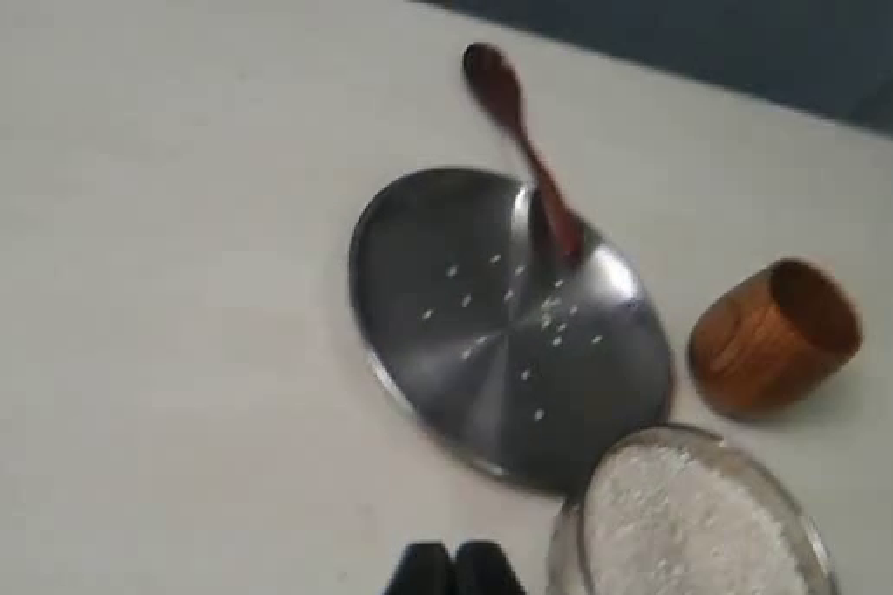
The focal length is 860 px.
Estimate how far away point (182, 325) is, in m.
0.394
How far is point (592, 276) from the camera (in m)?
0.523
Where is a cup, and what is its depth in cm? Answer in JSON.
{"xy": [783, 330], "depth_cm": 45.8}
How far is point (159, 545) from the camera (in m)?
0.339
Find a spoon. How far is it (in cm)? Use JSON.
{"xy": [492, 82], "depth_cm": 59.0}
